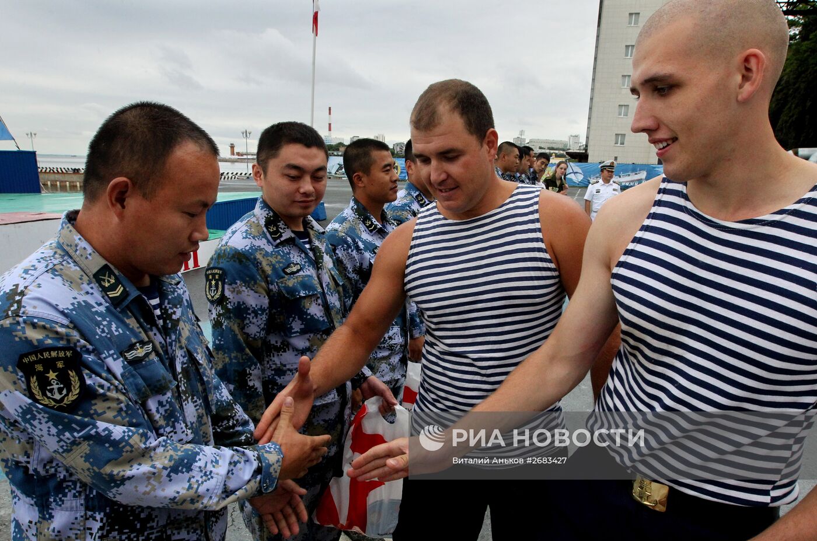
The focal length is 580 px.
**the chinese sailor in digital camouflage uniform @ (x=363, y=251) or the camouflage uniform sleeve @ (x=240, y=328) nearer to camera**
the camouflage uniform sleeve

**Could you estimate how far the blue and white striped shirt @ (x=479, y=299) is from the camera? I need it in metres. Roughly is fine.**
1.1 m

